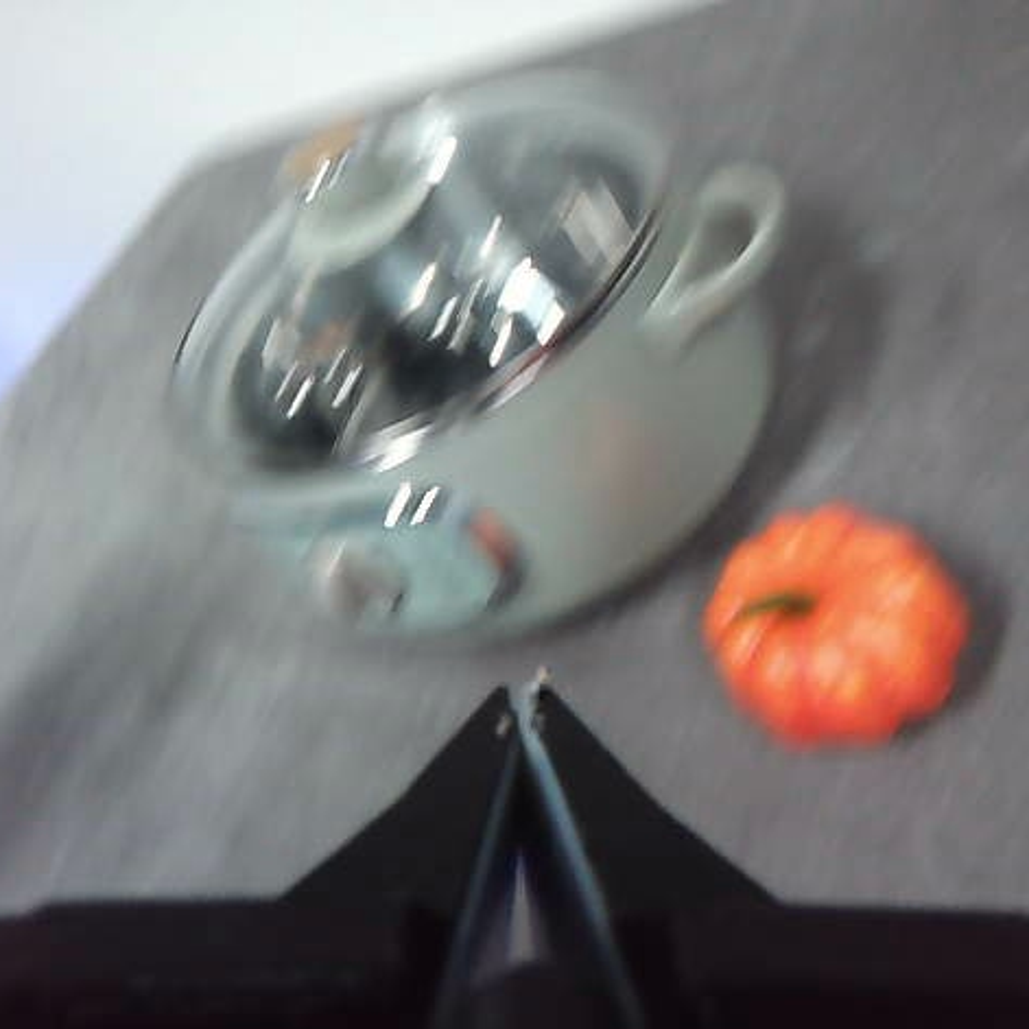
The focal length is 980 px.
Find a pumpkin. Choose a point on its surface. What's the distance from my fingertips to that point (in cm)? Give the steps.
Where the fingertips would meet: at (521, 711), depth ~ 13.4 cm
Pumpkin: at (837, 623), depth ~ 31.7 cm
Forward = object depth - fingertip depth = 31.7 - 13.4 = 18.3 cm
Right of the fingertips ~ 10.1 cm
Down from the fingertips ~ 0.7 cm
Total distance = sqrt(forward**2 + right**2 + down**2) = sqrt(18.3**2 + 10.1**2 + 0.7**2) = 20.9 cm
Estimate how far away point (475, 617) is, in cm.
38.9
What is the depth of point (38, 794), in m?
0.532
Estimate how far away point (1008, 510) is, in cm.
37.1
